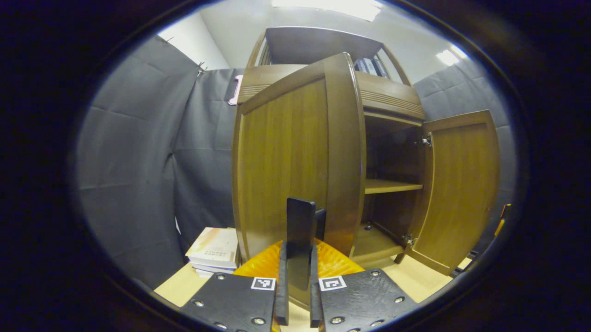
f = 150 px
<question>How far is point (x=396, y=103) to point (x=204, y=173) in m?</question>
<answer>1.094 m</answer>
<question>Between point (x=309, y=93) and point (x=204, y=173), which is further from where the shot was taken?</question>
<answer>Point (x=204, y=173)</answer>
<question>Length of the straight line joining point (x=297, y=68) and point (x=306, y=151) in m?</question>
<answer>0.355 m</answer>
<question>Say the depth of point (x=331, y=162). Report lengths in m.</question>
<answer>0.159 m</answer>
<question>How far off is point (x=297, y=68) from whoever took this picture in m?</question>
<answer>0.346 m</answer>
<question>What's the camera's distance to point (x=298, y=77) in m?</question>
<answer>0.181 m</answer>
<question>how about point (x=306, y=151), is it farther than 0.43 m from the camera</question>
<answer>Nope</answer>
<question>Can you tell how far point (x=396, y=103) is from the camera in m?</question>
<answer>0.347 m</answer>
